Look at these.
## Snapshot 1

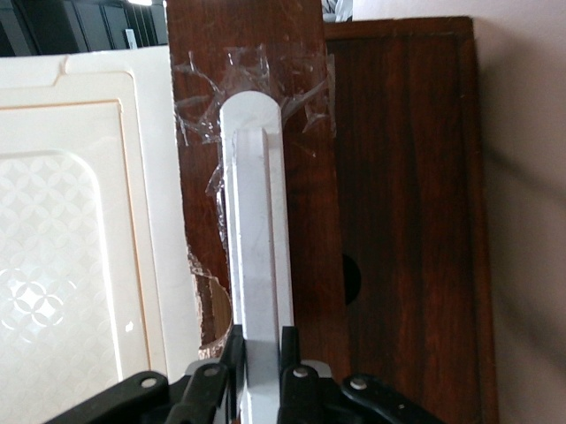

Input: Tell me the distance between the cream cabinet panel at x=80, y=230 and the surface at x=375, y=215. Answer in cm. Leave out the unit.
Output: 21.2
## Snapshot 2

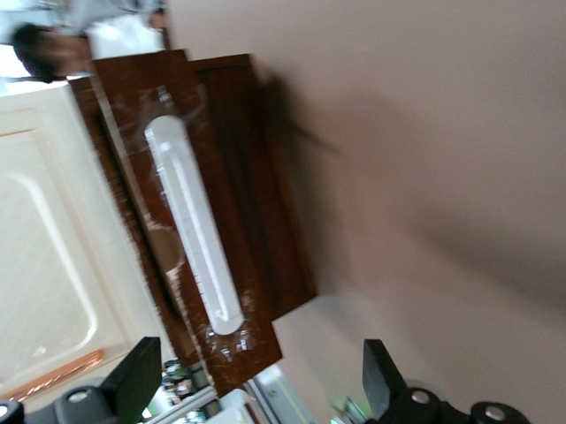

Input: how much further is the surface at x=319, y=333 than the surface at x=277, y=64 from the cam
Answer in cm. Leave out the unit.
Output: 19.0
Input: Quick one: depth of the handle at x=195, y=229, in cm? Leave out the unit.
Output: 30.8
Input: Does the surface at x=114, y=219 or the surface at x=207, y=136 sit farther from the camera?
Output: surface at x=114, y=219
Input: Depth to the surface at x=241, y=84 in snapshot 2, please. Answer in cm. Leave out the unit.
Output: 43.8
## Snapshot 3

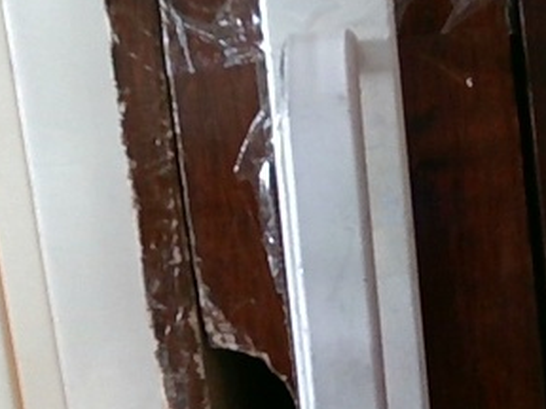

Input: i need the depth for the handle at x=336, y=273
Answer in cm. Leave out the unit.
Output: 14.4
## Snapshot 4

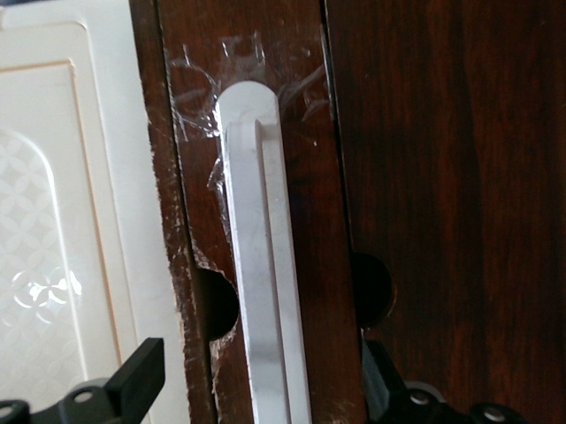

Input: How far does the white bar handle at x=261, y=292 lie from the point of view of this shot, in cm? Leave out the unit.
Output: 16.7
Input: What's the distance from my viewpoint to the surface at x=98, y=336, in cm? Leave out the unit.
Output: 20.1
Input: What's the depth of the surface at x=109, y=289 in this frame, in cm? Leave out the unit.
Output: 19.7
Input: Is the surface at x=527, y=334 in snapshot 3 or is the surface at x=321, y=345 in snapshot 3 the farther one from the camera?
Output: surface at x=527, y=334 in snapshot 3
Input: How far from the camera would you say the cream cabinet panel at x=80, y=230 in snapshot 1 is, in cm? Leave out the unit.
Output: 24.4
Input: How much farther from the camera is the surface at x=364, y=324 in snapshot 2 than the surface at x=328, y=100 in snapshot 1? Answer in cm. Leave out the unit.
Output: 26.7
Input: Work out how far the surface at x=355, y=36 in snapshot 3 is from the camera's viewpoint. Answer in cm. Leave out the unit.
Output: 15.3
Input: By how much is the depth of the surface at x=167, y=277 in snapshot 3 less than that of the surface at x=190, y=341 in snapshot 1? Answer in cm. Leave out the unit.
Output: 6.2
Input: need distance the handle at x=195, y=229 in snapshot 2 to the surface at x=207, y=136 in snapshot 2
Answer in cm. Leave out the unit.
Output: 8.9
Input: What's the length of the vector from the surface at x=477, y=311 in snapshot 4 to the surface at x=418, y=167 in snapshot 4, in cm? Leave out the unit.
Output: 8.3
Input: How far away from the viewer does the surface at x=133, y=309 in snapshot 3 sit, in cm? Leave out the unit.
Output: 20.0
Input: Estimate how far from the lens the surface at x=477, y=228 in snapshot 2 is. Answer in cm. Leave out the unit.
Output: 25.6
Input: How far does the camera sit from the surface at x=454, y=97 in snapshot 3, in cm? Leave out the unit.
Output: 17.3
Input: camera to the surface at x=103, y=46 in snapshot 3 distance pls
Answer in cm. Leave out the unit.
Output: 19.6
